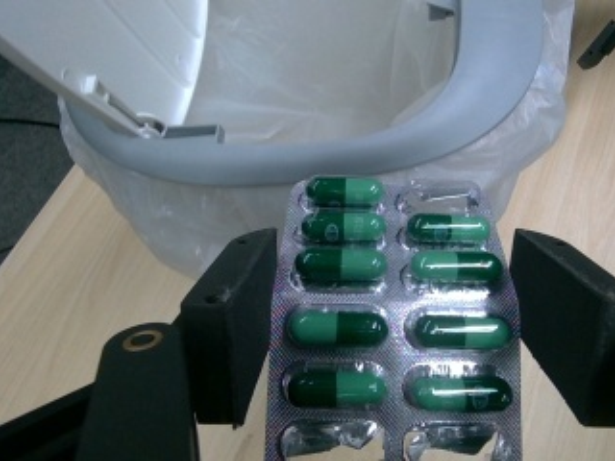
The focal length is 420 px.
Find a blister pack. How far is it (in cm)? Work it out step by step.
Position in the image: (393, 385)
Edge pixels: (271, 318), (517, 318)
Size in pixels = 517 - 271 = 246 px
Physical size ≈ 4.8 cm
Distance = focal length · physical size / size in pixels = 420 · 4.8 / 246 = 8.2 cm
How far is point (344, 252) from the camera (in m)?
0.09
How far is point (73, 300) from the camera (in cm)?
40.2
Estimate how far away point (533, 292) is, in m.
0.09
